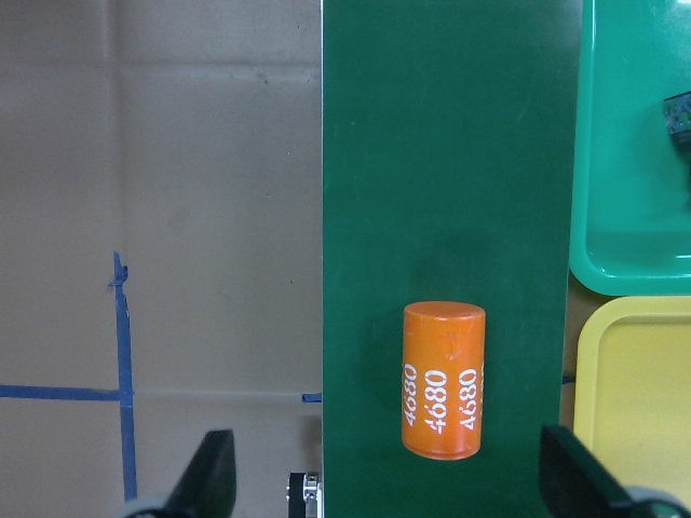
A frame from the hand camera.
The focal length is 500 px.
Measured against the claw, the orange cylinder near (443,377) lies right.
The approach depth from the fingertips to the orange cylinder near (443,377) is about 110mm.
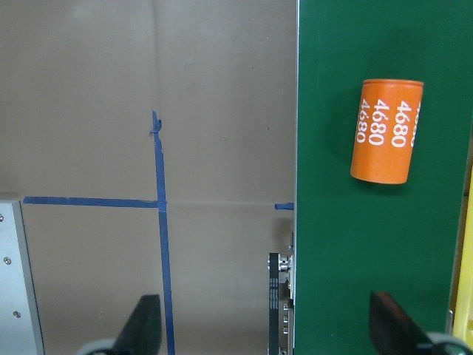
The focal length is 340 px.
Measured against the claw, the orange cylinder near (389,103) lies right.
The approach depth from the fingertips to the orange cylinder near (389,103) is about 121mm.
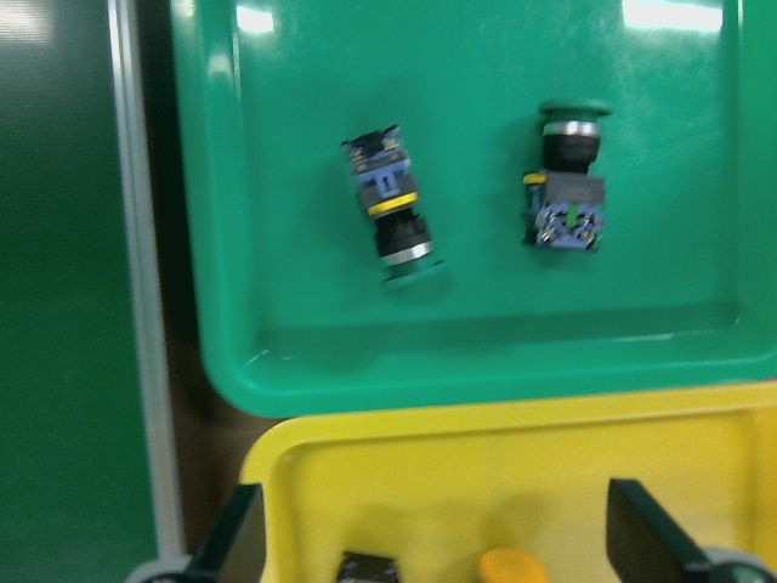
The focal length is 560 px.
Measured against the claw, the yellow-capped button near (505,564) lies right.
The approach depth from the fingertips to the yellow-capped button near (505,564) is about 147mm.
